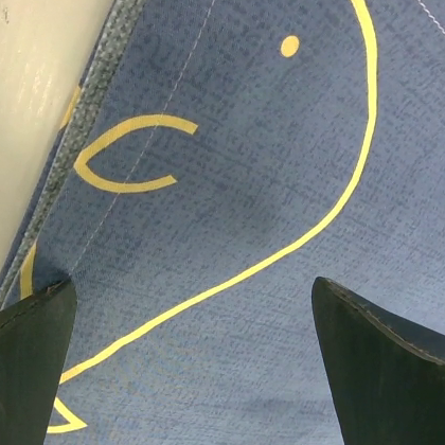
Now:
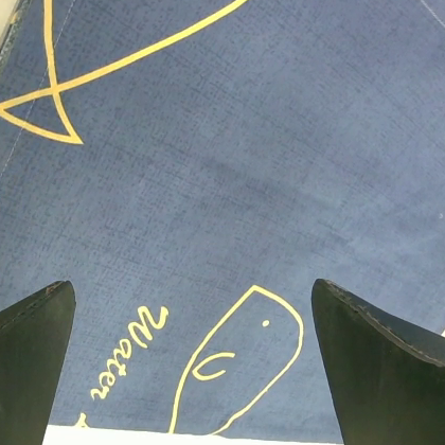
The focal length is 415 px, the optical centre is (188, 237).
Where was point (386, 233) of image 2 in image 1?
out of view
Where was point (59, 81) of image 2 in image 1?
hidden
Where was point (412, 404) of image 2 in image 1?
on the gripper
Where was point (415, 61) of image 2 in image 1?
out of view
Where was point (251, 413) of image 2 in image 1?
out of view
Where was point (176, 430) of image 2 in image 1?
out of view
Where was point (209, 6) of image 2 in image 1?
[253, 256]
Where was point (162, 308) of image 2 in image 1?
out of view
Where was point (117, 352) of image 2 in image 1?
out of view
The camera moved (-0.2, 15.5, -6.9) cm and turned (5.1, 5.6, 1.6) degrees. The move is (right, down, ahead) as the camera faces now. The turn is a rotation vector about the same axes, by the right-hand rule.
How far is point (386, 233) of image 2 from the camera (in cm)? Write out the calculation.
In image 1: out of view, so can't triangulate
Depth ≈ 38.1 cm
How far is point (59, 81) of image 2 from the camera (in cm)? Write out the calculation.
In image 1: hidden, so can't triangulate
Depth ≈ 21.8 cm
